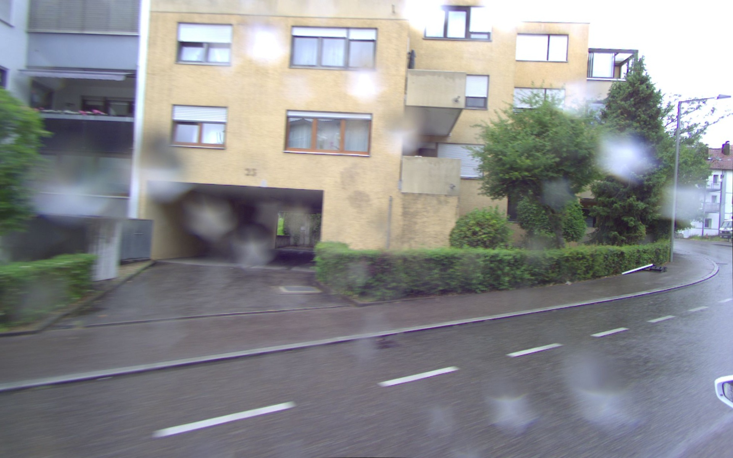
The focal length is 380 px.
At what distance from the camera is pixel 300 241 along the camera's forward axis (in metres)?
31.8

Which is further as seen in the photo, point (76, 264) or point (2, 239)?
point (2, 239)

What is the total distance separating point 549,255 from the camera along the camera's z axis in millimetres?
10768

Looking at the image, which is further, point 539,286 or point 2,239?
point 539,286

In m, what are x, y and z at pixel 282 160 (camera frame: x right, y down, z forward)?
(-2.94, -2.32, 12.71)

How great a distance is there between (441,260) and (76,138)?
1324 centimetres

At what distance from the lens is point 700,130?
81.9ft

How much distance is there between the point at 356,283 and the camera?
795cm

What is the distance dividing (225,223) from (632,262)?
61.4 ft

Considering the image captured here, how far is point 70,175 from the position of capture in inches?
590

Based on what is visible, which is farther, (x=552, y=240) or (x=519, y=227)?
(x=519, y=227)

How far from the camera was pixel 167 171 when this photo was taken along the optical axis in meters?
12.9

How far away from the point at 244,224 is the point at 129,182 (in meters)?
9.23

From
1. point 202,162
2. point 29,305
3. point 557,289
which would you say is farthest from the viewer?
point 202,162

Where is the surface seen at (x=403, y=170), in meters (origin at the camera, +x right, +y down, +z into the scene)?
(1.13, -1.96, 12.51)

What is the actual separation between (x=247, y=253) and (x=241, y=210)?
3.01 meters

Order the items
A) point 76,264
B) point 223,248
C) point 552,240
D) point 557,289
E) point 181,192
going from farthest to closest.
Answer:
1. point 223,248
2. point 181,192
3. point 552,240
4. point 557,289
5. point 76,264

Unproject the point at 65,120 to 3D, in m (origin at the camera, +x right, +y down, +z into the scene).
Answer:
(-10.61, -3.74, 13.12)

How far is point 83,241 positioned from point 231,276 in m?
3.50

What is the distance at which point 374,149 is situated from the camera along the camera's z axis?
12.6 metres

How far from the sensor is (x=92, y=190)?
1312 cm

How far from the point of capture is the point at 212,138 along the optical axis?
13256 millimetres

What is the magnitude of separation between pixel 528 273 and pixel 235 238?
1546 centimetres
